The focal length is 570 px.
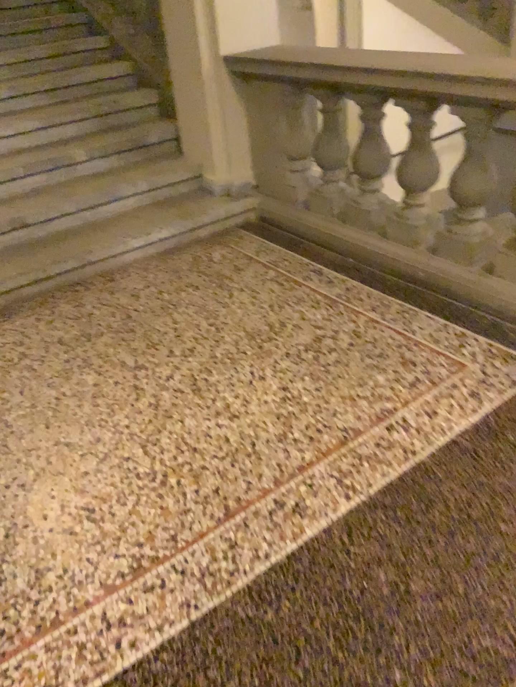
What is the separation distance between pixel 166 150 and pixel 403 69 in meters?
1.81

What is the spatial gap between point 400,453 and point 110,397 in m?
1.02

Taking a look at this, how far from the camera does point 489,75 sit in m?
1.92

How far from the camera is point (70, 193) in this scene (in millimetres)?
3131

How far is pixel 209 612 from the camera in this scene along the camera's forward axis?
132cm

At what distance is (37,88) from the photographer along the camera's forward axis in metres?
3.66

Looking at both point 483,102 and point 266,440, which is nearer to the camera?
point 266,440

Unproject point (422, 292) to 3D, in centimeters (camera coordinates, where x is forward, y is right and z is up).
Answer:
(244, 70, 19)

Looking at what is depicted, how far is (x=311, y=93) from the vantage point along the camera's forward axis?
108 inches

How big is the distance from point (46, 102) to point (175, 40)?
101 cm

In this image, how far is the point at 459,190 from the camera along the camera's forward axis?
226 cm

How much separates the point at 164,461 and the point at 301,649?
0.71 metres

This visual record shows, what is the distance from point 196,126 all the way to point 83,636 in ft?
9.08

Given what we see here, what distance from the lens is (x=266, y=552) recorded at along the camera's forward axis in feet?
4.72

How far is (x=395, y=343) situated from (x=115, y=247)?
4.92 feet

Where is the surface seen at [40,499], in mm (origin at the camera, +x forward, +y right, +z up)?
(1652, -624, -471)

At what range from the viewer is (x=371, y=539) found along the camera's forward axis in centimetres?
144

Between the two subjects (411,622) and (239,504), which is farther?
(239,504)

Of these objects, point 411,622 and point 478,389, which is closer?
point 411,622

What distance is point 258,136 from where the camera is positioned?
307 cm

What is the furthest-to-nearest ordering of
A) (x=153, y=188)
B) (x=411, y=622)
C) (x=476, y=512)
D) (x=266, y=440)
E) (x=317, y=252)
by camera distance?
(x=153, y=188)
(x=317, y=252)
(x=266, y=440)
(x=476, y=512)
(x=411, y=622)

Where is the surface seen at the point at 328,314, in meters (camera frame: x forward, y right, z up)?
(2.39, 0.30, 0.09)

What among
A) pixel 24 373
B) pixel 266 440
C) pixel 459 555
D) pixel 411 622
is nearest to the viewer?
pixel 411 622
